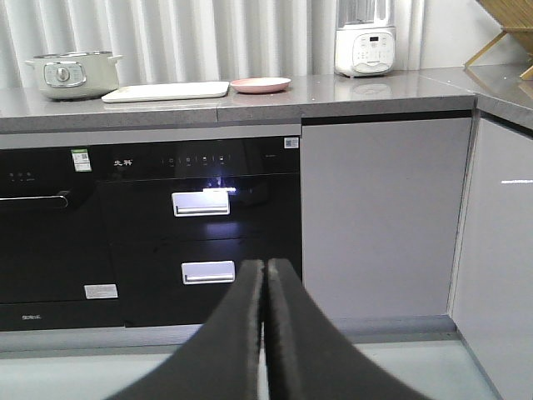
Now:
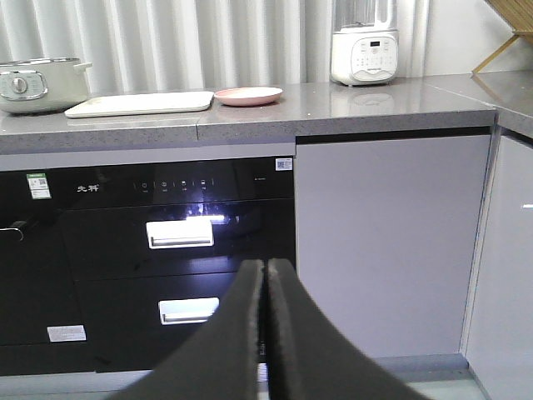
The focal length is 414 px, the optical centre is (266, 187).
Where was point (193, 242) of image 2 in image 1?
[212, 211]
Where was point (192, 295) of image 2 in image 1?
[211, 258]
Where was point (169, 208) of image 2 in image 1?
[191, 181]
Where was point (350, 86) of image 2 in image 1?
[351, 77]
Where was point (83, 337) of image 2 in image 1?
[115, 295]
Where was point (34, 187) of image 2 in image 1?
[77, 161]
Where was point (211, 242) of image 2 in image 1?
[227, 211]
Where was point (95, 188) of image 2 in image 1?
[129, 163]
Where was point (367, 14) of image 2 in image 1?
[367, 12]
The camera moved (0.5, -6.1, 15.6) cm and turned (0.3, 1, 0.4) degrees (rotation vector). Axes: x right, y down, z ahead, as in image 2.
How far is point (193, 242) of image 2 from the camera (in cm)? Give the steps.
In image 1: (212, 211)
Lens distortion: small
With the camera's turn undone = (212, 211) rotated by (-0.3, -1, -0.4) degrees = (205, 214)
Parallax in y = 214 − 242 = -28 px
Pixels from centre = 214 − 187 = 27 px
Depth = (focal length × move down − pixels from centre × move ahead) / parallax = (414 × (-6.1) − 27 × 15.6) / (-28) = (-2525.4 − 421.2) / (-28) = -2946.6 / (-28) = 105.2 cm
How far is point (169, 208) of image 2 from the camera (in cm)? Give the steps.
In image 1: (191, 181)
Lens distortion: small
With the camera's turn undone = (191, 181) rotated by (-0.3, -1, -0.4) degrees = (183, 184)
Parallax in y = 184 − 208 = -24 px
Pixels from centre = 184 − 187 = -3 px
Depth = (focal length × move down − pixels from centre × move ahead) / parallax = (414 × (-6.1) − (-3) × 15.6) / (-24) = (-2525.4 − (-46.8)) / (-24) = -2478.6 / (-24) = 103.3 cm
